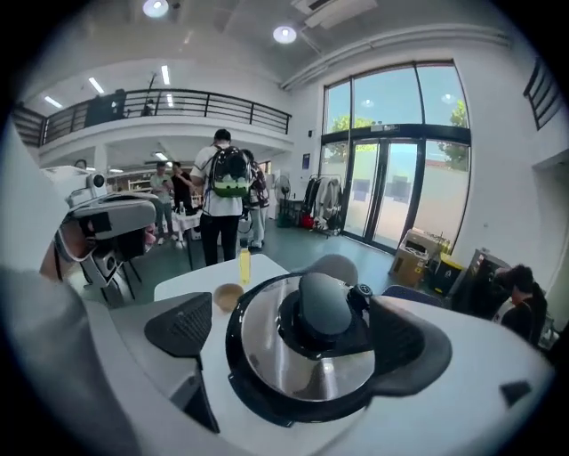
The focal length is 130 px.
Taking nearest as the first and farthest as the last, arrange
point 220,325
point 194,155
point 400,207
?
point 220,325, point 400,207, point 194,155

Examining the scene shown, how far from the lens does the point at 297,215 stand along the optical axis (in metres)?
4.48

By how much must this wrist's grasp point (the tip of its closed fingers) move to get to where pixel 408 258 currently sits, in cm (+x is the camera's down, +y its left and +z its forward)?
(39.0, -198.7, 164.5)

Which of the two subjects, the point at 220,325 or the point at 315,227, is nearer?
the point at 220,325

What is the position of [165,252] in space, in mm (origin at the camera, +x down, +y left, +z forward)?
(418, 2457, 2143)

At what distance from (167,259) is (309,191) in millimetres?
3809

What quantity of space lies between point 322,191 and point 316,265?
290.2 centimetres

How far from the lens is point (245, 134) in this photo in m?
3.57

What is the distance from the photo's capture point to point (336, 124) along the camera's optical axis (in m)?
3.27

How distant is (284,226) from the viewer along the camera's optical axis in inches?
170.00

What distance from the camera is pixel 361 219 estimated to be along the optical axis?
3305mm

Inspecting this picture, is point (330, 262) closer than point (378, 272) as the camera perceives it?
Yes

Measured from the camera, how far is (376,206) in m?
2.90

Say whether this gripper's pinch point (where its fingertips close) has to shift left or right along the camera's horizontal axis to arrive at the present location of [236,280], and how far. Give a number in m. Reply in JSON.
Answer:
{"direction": "left", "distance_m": 0.244}

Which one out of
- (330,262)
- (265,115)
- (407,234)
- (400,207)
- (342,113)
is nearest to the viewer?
(330,262)

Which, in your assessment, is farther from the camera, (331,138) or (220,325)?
(331,138)

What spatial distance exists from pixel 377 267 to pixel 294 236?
2072 mm

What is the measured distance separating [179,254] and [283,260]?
6.629ft

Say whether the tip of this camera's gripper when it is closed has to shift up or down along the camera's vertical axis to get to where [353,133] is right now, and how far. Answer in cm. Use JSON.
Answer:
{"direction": "up", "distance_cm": 267.7}

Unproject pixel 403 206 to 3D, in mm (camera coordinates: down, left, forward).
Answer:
(-560, -2528, 2397)

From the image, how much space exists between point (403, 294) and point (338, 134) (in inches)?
167.20

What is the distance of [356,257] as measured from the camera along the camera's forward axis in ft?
8.54

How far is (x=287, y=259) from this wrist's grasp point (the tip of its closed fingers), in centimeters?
236.7

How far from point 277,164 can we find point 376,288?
5.41 m

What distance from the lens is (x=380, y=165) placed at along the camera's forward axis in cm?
262.4

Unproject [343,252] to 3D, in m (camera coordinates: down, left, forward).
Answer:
(0.456, -1.219, 2.807)

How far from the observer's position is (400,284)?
69.54 inches
